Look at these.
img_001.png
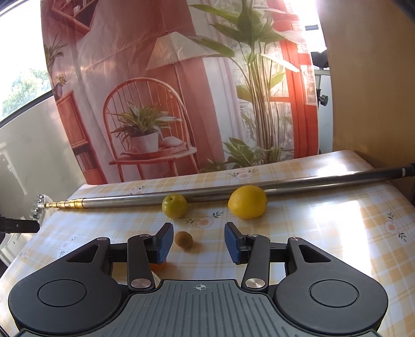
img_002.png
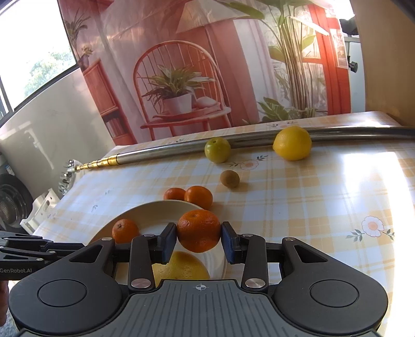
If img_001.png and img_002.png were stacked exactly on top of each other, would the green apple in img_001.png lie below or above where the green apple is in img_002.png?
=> below
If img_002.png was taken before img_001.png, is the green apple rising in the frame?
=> no
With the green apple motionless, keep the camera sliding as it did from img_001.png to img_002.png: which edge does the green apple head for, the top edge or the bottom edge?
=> the top edge
